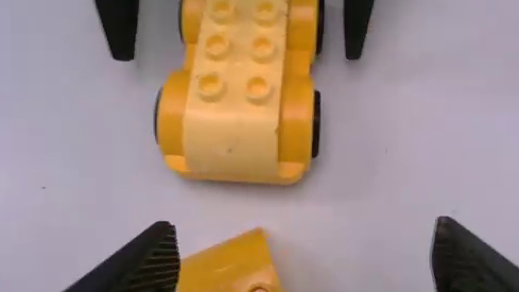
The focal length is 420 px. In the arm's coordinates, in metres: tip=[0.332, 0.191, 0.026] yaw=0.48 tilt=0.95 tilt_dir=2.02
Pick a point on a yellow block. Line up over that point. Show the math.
Yellow block: at (232, 290)
Where the gripper would land: (297, 269)
Error right in the image ≈ -0.021 m
Error up in the image ≈ -0.008 m
Image right, in the arm's axes = (cos(yaw), sin(yaw)) = (cos(0.48), sin(0.48)) = (0.887, 0.462)
Image up, in the arm's axes = (-sin(yaw), cos(yaw)) = (-0.462, 0.887)
Move = error right × image right + error up × image up = -0.021 × (0.887, 0.462) + (-0.008) × (-0.462, 0.887) = (-0.015, -0.017) m
Goal = tip + move = (0.332, 0.191) + (-0.015, -0.017) = (0.317, 0.174) m
Distance to move = √((-0.015)² + (-0.017)²) = 0.023 m
Lined up already (within 0.02 m)? 0.023 ≥ 0.02, so no
